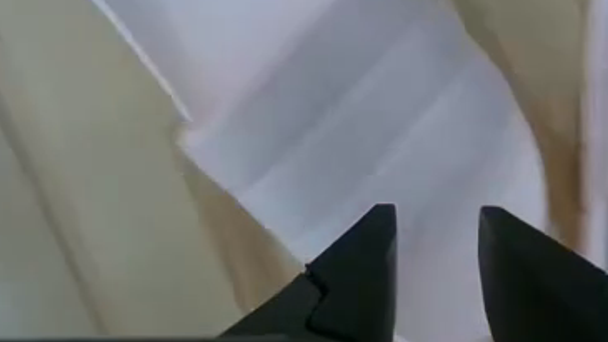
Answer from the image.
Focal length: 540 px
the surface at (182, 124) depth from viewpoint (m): 0.244
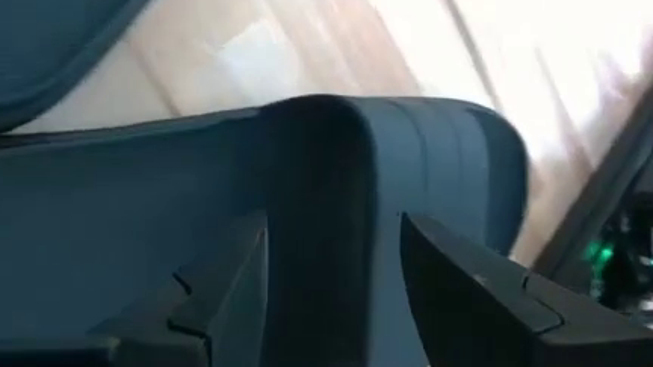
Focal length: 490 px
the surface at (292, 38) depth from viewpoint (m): 0.178
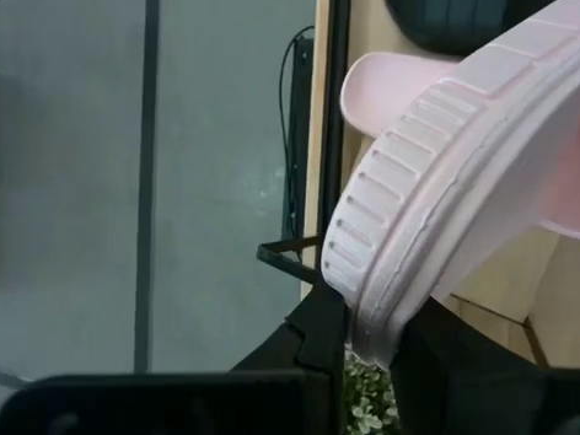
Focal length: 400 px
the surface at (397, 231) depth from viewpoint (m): 0.079
